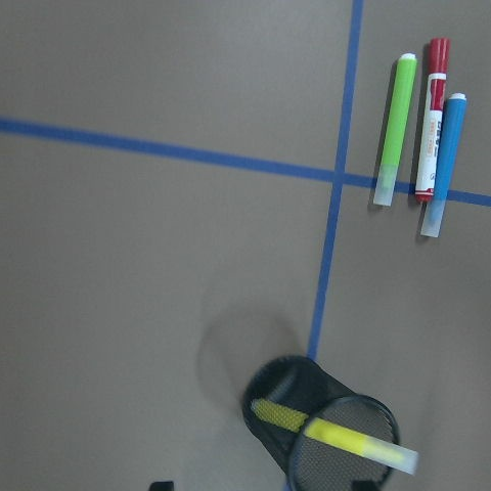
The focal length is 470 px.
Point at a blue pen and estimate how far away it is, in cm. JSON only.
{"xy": [456, 104], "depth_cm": 43.6}
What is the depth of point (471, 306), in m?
0.48
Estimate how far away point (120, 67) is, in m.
0.35
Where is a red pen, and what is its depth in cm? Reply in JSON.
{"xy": [438, 61], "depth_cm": 42.4}
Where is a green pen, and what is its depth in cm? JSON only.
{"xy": [406, 65], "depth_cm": 41.3}
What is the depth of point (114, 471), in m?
0.37
